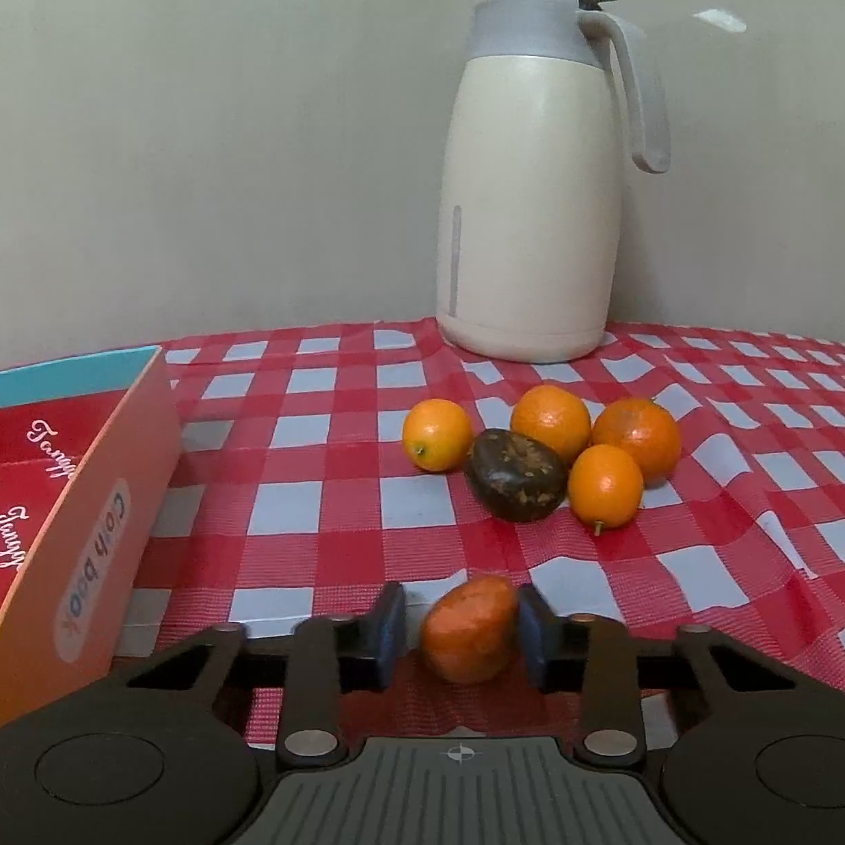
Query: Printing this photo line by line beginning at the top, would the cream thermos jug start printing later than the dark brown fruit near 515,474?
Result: no
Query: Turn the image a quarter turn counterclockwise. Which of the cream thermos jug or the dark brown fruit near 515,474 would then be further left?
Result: the cream thermos jug
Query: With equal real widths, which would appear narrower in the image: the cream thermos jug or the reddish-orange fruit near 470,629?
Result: the cream thermos jug
